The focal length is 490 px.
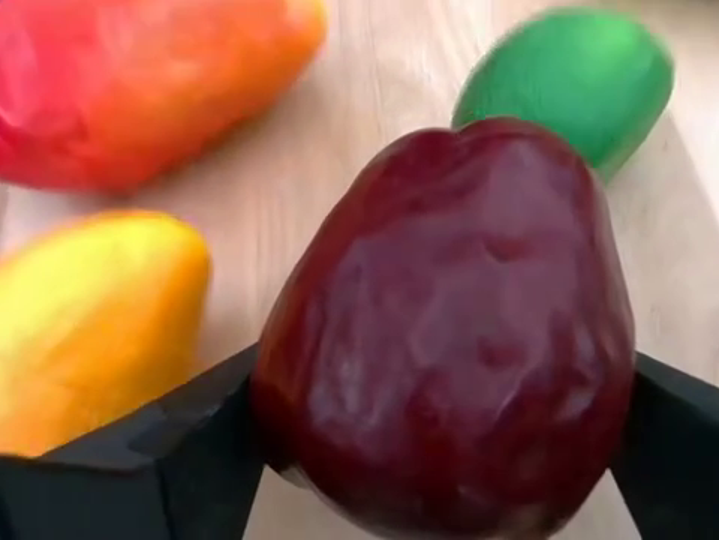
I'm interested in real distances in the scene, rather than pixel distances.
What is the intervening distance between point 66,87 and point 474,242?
12.1cm

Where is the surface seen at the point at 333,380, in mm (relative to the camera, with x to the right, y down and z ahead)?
(-4, 16, 70)

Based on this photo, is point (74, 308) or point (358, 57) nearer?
point (74, 308)

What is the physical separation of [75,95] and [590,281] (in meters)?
0.135

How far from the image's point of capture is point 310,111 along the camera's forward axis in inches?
6.93

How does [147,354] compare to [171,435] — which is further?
[147,354]

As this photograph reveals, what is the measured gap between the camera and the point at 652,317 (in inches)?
5.15

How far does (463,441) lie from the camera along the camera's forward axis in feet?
0.209

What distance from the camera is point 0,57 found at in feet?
0.435

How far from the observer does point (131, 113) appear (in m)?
0.137

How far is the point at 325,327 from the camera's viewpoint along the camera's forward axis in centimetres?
7.3

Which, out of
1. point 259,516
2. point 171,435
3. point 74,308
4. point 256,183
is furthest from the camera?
point 256,183

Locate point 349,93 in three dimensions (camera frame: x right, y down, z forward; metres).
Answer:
(-0.003, -0.064, 0.177)

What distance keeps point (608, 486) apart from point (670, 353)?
3.9cm

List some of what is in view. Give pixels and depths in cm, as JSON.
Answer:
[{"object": "dark red pepper", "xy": [453, 323], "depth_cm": 6.8}]

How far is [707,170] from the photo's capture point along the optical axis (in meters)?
0.145

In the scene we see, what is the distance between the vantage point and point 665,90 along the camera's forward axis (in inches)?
4.70
